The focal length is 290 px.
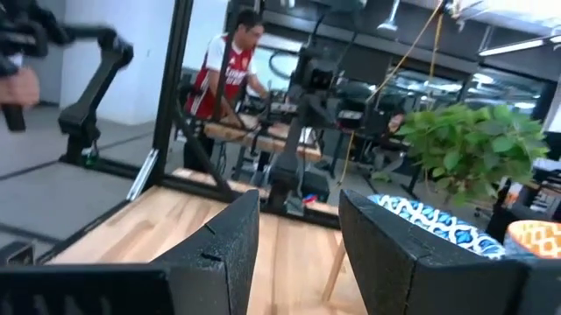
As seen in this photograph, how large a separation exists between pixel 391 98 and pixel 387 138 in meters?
0.65

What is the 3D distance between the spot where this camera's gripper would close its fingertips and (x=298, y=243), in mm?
629

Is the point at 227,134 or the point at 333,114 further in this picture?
the point at 227,134

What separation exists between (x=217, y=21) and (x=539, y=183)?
4.46m

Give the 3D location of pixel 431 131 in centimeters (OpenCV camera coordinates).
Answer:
(28.8, -4.7, 53.0)

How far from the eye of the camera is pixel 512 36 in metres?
4.14

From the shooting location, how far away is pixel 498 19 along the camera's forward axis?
4.07m

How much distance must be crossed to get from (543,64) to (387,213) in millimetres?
5696

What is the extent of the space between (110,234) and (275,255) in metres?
0.34

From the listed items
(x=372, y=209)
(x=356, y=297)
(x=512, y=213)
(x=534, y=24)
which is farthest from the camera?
(x=534, y=24)

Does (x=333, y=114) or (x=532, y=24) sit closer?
(x=333, y=114)

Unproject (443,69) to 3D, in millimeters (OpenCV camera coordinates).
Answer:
(2558, -1342, 4345)

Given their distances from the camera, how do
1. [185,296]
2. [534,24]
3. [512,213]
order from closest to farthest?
[185,296]
[512,213]
[534,24]

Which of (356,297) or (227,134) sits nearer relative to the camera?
(356,297)

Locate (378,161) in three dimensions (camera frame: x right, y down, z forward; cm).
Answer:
(172.4, 8.3, 488.6)

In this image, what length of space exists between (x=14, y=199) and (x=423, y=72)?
16.469 ft

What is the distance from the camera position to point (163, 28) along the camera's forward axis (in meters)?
4.15

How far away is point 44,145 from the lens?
2.88 meters

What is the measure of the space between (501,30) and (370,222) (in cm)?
556.6

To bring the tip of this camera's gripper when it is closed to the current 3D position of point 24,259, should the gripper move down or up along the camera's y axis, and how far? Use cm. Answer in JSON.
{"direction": "down", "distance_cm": 13.0}

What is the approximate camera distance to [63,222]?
181.2cm

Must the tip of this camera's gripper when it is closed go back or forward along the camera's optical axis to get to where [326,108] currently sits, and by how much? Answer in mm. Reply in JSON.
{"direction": "forward", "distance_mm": 375}

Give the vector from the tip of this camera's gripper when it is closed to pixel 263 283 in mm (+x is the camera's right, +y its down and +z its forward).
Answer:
(-38, 221, 428)

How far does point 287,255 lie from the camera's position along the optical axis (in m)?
0.64

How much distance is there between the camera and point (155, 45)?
13.682 feet

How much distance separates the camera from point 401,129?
23.29 inches

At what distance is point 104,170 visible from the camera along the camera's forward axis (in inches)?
31.81
